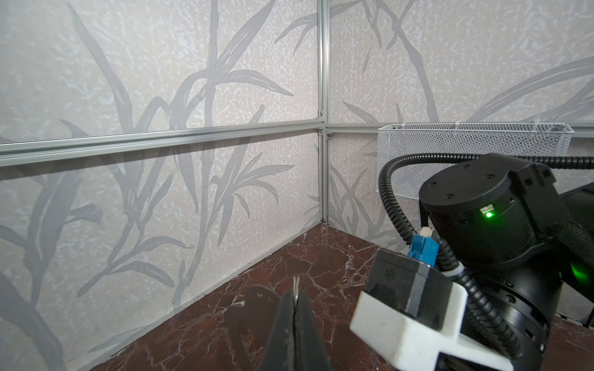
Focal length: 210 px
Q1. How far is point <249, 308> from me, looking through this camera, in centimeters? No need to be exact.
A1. 50 cm or so.

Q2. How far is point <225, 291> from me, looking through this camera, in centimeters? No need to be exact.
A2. 56 cm or so.

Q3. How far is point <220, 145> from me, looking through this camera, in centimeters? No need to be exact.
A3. 56 cm or so.

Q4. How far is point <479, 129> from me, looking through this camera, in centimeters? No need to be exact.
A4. 51 cm or so.

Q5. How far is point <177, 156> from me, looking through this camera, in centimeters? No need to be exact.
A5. 49 cm or so.

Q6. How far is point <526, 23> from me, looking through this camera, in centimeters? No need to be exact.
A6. 44 cm or so.

